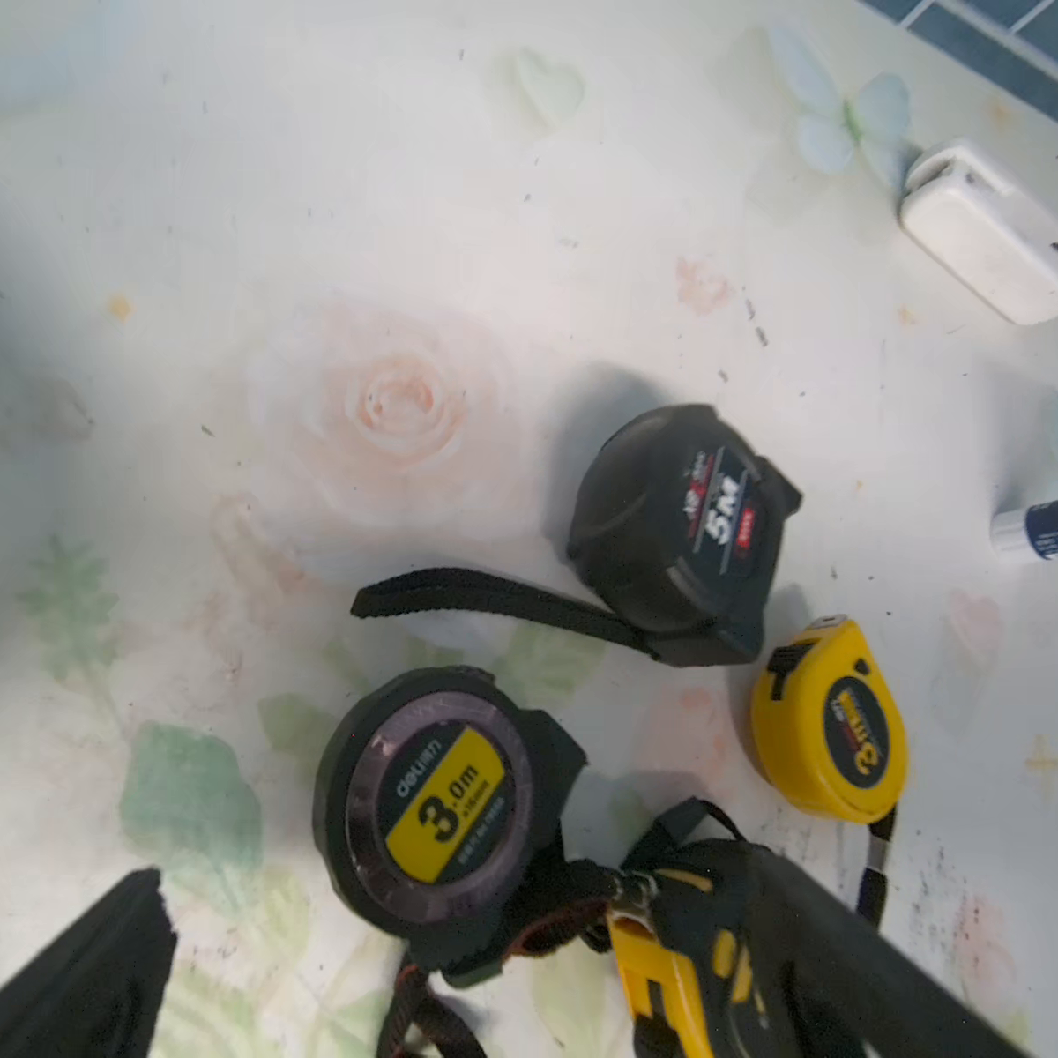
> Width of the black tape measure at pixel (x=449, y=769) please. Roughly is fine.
The width across the black tape measure at pixel (x=449, y=769) works out to 0.06 meters.
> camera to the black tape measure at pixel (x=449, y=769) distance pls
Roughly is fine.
The black tape measure at pixel (x=449, y=769) has a depth from the camera of 0.15 meters.
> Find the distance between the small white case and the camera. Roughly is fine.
The small white case is at a depth of 0.30 meters.
